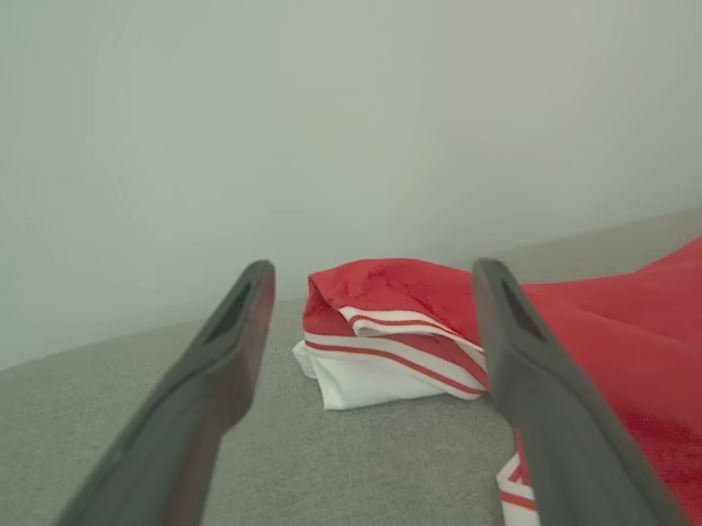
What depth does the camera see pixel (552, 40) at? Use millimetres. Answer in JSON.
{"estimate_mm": 495}

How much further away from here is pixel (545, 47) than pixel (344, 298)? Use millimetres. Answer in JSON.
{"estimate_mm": 252}

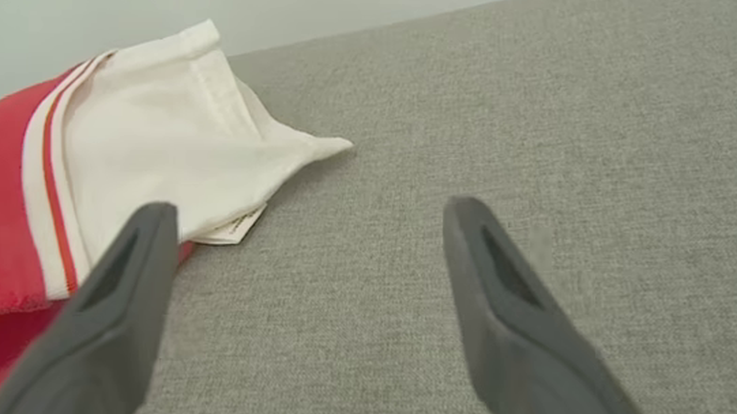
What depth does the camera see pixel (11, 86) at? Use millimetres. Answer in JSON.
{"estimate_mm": 698}

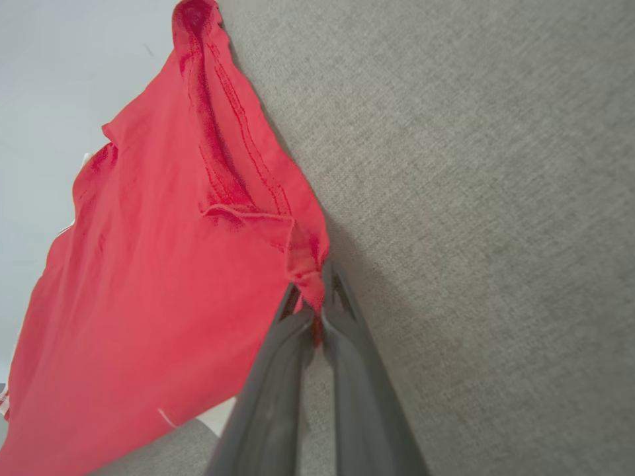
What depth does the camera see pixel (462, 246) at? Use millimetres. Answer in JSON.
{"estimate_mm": 108}

